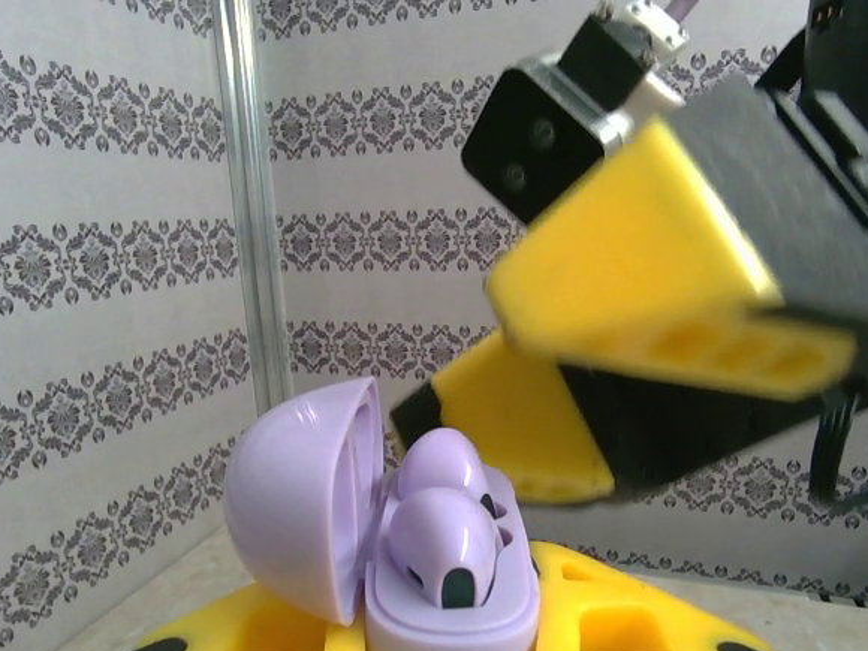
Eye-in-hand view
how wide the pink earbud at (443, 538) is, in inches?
I'd estimate 0.5 inches.
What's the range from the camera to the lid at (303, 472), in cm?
Depth: 6.4 centimeters.
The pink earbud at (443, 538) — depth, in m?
The camera is 0.063 meters from the pink earbud at (443, 538).
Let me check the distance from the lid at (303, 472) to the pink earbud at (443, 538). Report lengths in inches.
Around 0.7 inches.
